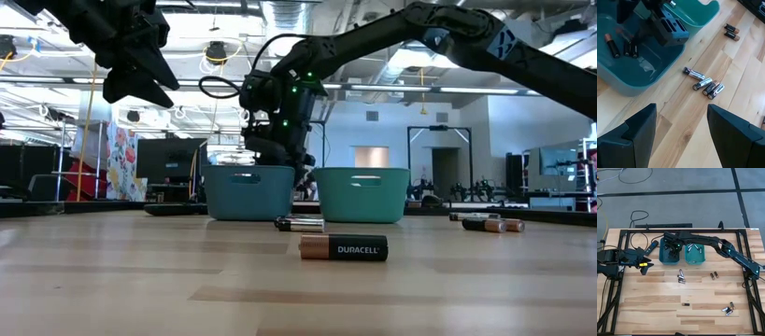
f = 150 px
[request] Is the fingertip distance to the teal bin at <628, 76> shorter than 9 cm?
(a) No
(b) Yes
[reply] a
